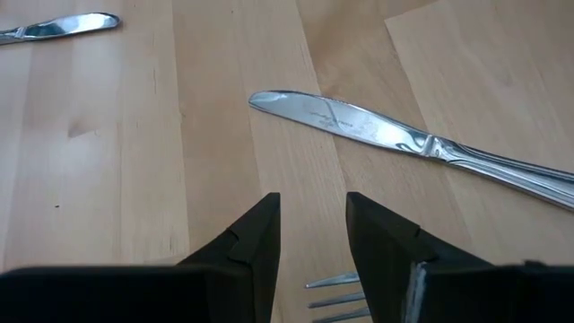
1. If the arm was aimed at the shiny handle located at 547,182 but stopped at the silver table knife located at 78,23, on which side of its target did it miss, right or left?
left
2. To decrease the gap between the silver table knife located at 78,23 and the shiny handle located at 547,182 by moving only the silver table knife located at 78,23, do I sweep it left or right in the image?
right
3. With +z pointing forward from the camera, does the shiny handle located at 547,182 have the lesser z coordinate compared with the silver table knife located at 78,23?
yes
4. Suppose a lens blur is added that grows stronger with distance from the camera. Which of the fork located at 350,277 or the silver table knife located at 78,23 would be more blurred?
the silver table knife
